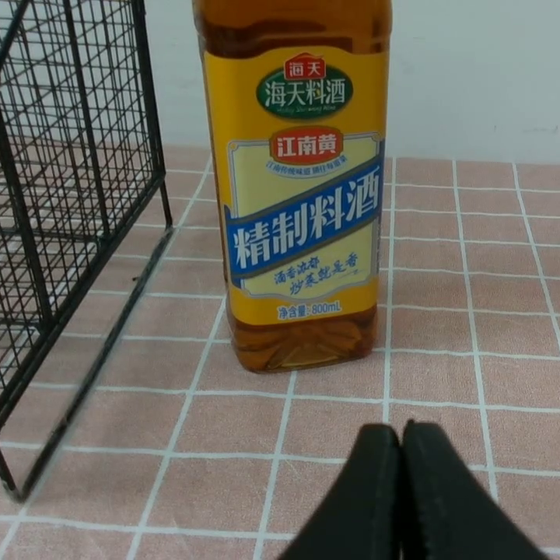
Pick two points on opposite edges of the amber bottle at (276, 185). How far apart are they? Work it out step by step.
Actual span: about 8.5 cm
Edge pixels: (215, 185), (383, 185)
Span in pixels = 383 - 215 = 168 px
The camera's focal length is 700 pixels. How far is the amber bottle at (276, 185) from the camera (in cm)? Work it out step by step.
Depth = focal length * actual span / span in pixels = 700 * 8.5 / 168 = 35.4 cm
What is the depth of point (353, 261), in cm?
39.1
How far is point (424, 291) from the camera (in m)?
0.517
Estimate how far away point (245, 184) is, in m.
0.346
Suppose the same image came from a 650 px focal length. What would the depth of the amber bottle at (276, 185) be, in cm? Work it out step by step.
Depth = focal length * actual span / span in pixels = 650 * 8.5 / 168 = 32.9 cm
